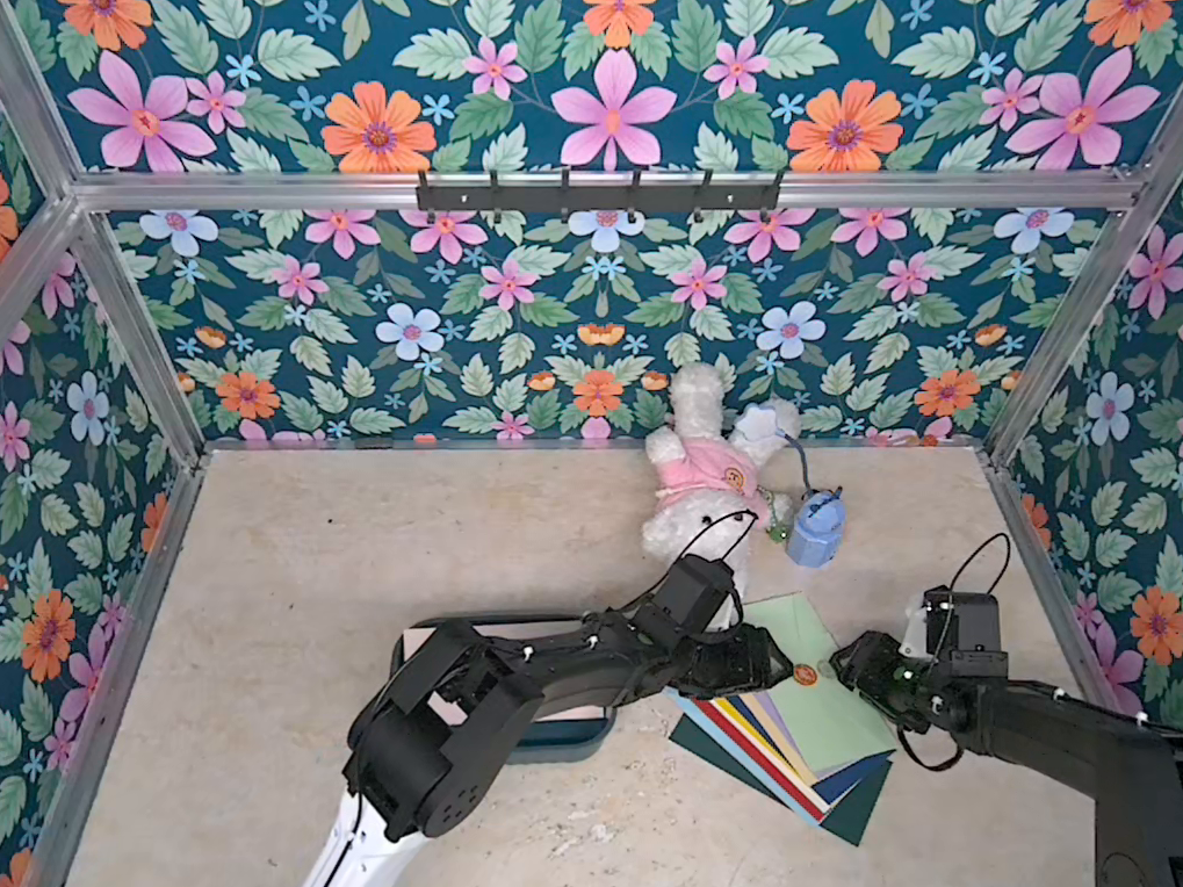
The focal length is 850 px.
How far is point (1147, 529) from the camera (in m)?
0.974
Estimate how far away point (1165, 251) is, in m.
0.949
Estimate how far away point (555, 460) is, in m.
1.208
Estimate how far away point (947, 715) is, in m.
0.713
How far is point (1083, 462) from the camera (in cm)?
108.8
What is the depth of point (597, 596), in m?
1.057
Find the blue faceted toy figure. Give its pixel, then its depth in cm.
(821, 516), 103.4 cm
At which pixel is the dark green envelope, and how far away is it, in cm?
(850, 823), 88.7 cm
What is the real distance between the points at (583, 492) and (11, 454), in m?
0.670
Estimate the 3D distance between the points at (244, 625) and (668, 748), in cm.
53.5
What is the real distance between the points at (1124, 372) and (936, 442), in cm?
27.3
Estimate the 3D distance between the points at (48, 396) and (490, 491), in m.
0.538
